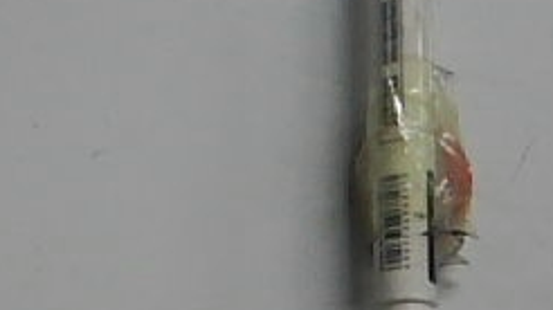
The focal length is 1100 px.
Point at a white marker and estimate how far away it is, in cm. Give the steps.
Location: (403, 160)
Edge pixels: (354, 156), (460, 138)
Span in pixels = √((460 - 354)² + (156 - 138)²) = 108 px
True span ≈ 2.7 cm
Depth = focal length · true span / span in pixels = 1100 · 2.7 / 108 = 27.5 cm
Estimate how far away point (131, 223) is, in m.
0.290
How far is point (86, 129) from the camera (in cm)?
29.5
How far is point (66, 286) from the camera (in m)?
0.287
